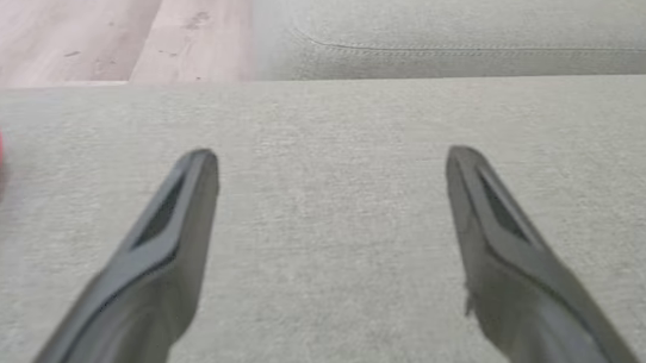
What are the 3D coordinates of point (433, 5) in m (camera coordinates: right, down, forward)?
(0.117, -0.187, 0.599)

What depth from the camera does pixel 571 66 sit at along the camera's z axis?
1.906 feet

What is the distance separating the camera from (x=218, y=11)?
157.3 cm

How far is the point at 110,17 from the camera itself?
148.7 centimetres

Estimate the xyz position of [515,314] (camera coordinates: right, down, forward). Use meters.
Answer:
(0.026, 0.018, 0.081)

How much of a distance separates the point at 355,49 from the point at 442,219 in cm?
33.9

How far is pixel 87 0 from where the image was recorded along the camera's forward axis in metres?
1.589

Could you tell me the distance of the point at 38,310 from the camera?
20.7 centimetres

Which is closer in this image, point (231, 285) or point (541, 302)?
point (541, 302)

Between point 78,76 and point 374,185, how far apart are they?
108.0cm

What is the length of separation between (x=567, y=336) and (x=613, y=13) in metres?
0.649

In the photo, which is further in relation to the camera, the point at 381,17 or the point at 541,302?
the point at 381,17

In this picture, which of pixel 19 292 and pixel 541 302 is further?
pixel 19 292

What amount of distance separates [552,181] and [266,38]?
45.6 centimetres

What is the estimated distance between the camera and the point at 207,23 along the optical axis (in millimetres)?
1492

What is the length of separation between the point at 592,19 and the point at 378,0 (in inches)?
9.04

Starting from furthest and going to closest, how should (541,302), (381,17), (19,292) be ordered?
1. (381,17)
2. (19,292)
3. (541,302)

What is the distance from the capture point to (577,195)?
0.269 m

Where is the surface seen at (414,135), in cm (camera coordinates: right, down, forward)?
(5.0, -2.6, 31.7)

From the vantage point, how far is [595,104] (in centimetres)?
36.2

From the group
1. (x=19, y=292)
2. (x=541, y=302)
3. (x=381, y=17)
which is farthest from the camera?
(x=381, y=17)

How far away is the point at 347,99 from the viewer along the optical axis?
0.357 m

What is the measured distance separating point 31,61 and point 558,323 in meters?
1.390
